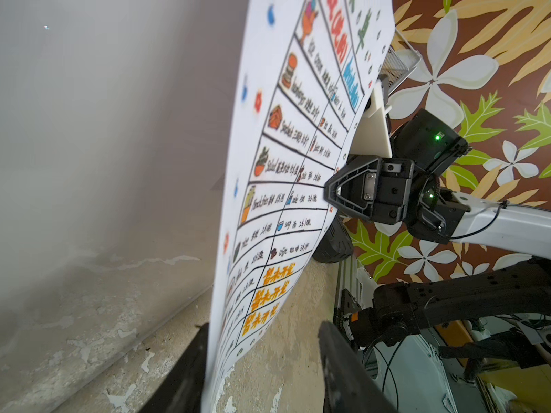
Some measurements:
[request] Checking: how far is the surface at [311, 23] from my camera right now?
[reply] 3.3 inches
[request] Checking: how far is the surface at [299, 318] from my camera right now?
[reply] 16.8 inches
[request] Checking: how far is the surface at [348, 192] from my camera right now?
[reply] 10.1 inches
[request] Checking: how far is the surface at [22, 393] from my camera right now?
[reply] 6.4 inches
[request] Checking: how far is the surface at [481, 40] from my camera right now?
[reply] 19.9 inches
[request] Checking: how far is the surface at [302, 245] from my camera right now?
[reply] 8.1 inches
